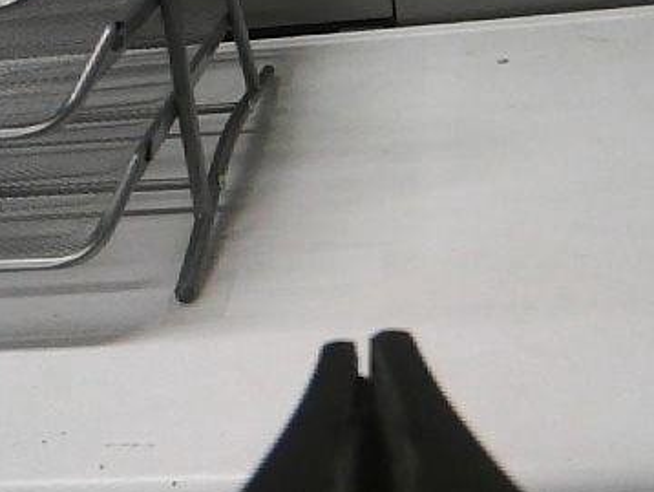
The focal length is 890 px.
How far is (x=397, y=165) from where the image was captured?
540 mm

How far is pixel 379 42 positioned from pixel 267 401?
40.9cm

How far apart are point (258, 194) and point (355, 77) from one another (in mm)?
173

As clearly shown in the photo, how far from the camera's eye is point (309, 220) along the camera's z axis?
50.2 centimetres

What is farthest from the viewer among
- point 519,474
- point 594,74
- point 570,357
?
point 594,74

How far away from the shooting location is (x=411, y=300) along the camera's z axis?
0.427 metres

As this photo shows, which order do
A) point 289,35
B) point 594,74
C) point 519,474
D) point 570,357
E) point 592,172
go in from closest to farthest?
point 519,474 → point 570,357 → point 592,172 → point 594,74 → point 289,35

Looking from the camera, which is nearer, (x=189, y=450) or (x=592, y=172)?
(x=189, y=450)

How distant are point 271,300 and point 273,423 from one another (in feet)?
0.274

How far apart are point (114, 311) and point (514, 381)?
0.661 ft

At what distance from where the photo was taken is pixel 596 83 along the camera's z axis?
0.596 m

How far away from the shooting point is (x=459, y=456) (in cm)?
8.5

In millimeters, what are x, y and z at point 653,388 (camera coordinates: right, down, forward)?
(129, 56, 356)

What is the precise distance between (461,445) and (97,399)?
33.6cm

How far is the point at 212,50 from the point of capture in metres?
0.536

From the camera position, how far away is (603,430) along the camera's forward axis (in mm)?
342

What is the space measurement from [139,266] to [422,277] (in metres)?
0.155

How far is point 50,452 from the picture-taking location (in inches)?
14.87

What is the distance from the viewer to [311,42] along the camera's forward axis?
733 millimetres

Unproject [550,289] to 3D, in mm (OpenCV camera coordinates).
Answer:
(105, 20, 417)

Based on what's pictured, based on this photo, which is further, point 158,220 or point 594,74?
point 594,74

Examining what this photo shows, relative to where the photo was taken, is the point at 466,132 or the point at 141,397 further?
the point at 466,132

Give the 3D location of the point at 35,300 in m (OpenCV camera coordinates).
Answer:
(-0.150, 0.027, 0.475)
